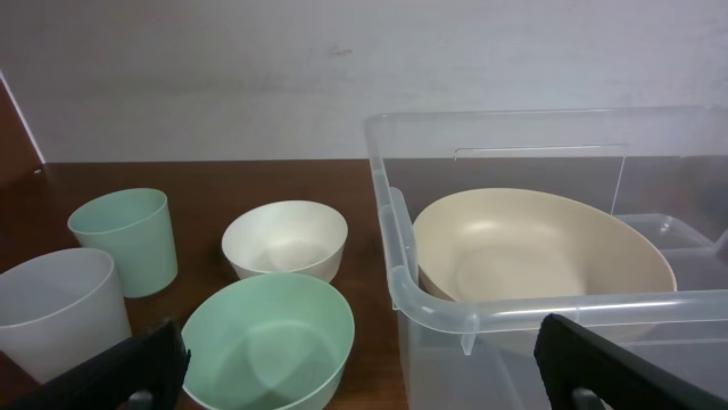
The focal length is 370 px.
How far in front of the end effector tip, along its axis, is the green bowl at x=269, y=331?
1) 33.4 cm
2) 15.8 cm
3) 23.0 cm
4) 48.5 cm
2) 15.8 cm
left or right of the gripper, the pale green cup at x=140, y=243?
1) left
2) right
1) left
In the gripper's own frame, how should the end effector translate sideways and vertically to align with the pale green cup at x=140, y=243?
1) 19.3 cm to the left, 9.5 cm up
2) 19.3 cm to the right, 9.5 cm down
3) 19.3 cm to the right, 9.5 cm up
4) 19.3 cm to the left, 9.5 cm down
4) 19.3 cm to the left, 9.5 cm down
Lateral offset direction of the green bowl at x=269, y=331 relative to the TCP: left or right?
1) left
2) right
1) left
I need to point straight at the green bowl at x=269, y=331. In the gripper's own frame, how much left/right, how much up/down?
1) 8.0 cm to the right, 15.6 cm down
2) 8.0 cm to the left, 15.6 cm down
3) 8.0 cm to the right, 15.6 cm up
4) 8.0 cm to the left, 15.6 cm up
2) 8.0 cm to the left, 15.6 cm down
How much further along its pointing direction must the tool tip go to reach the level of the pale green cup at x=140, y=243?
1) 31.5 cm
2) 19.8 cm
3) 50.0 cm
2) 19.8 cm
